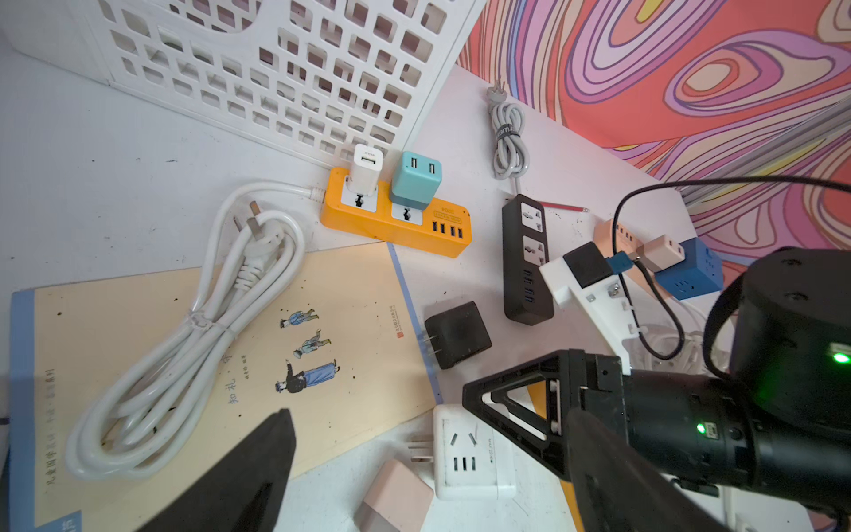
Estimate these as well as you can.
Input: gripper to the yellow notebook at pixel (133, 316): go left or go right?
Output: Left.
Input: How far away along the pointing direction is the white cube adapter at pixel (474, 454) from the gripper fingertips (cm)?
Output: 7.6 centimeters.
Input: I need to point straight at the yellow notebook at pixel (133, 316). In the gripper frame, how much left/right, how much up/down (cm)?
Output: Left by 20.5 centimeters / down by 3.7 centimeters.
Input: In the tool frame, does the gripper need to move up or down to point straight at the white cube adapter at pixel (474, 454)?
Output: Down.
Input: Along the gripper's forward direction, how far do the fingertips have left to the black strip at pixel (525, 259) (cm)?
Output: 26.0 centimeters.
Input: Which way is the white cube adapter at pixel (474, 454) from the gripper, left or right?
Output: Right.
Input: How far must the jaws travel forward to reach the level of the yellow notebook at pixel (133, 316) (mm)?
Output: 106 millimeters.
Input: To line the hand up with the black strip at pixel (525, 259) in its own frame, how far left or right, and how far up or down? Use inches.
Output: Right by 4.7 inches / down by 2.8 inches.
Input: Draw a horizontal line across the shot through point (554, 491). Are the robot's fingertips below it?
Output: No.
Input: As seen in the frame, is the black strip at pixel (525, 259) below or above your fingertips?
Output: Above.
